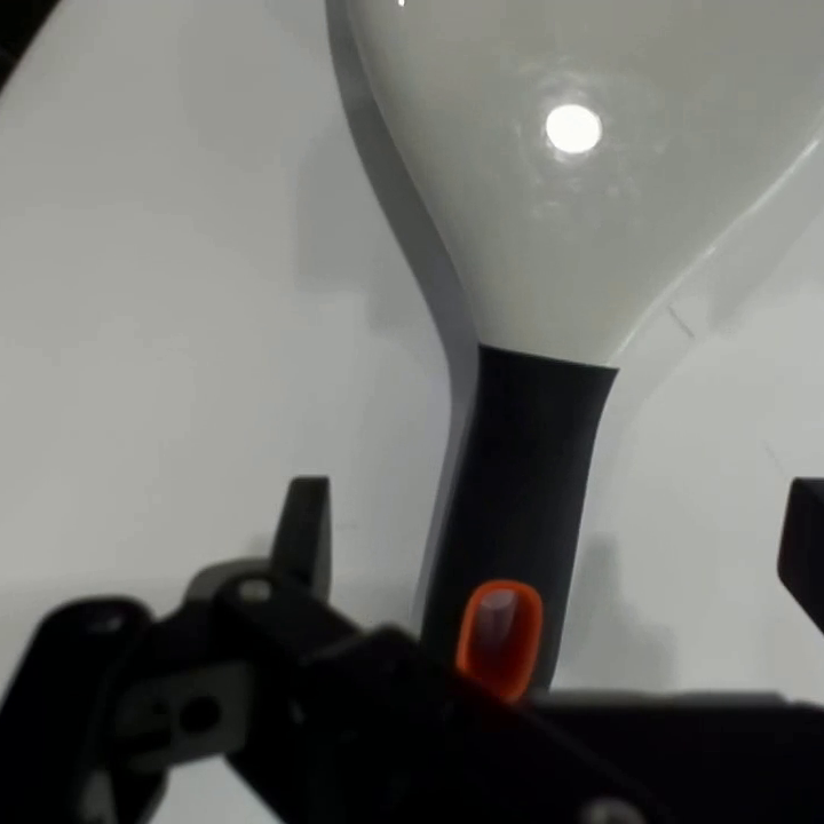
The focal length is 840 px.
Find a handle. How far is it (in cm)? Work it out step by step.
Location: (532, 469)
Opposite edges: (446, 510), (576, 537)
Span in the image = sqrt((576 - 446)^2 + (537 - 510)^2) = 133 px
Real span ≈ 3.6 cm
Distance = focal length * real span / span in the image = 840 * 3.6 / 133 = 22.7 cm
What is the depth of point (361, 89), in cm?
23.5
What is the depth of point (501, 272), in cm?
22.0
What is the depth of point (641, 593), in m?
0.253
